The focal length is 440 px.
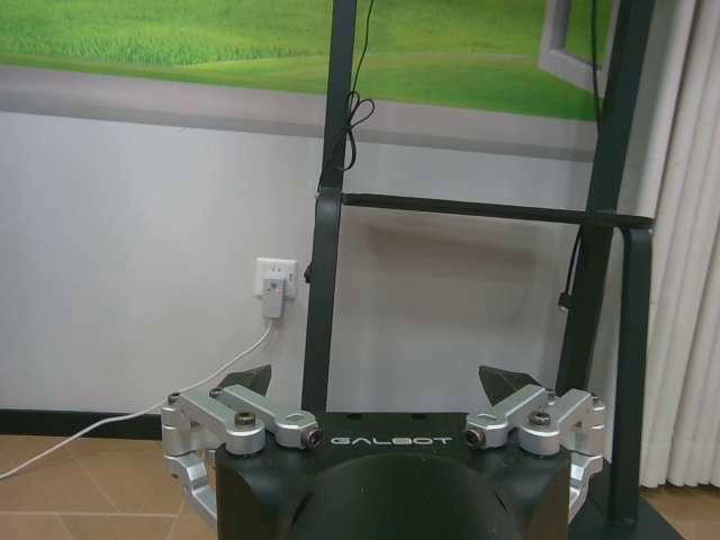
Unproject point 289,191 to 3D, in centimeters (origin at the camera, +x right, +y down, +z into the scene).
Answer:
(-13.7, -17.2, 92.0)

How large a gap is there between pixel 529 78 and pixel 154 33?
2.483 ft

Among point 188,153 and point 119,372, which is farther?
point 119,372

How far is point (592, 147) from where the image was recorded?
3.122 feet

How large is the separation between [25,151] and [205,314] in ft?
1.566

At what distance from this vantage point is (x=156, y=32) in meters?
0.842

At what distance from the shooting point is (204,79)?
2.839ft

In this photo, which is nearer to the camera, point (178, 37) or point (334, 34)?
point (334, 34)

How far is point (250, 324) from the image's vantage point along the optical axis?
96.9 centimetres

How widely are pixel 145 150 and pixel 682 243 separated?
1.075 m

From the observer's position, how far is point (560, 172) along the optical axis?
958 mm

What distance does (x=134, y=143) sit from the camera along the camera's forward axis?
879mm

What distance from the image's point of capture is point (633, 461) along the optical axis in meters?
0.717

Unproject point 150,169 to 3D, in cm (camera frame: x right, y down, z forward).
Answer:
(-41.7, -21.4, 89.1)

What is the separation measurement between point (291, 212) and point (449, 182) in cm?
34.2

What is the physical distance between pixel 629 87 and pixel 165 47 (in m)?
0.873

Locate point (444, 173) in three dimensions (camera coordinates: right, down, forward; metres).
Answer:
(0.192, -0.214, 0.939)

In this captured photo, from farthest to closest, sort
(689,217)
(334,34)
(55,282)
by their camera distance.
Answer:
(55,282) > (689,217) > (334,34)

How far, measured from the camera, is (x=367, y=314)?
986mm

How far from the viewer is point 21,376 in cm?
95.8

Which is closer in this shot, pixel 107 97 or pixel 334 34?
pixel 334 34

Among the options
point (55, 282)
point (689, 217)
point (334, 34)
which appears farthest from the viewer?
point (55, 282)

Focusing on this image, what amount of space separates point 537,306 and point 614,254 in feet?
0.649
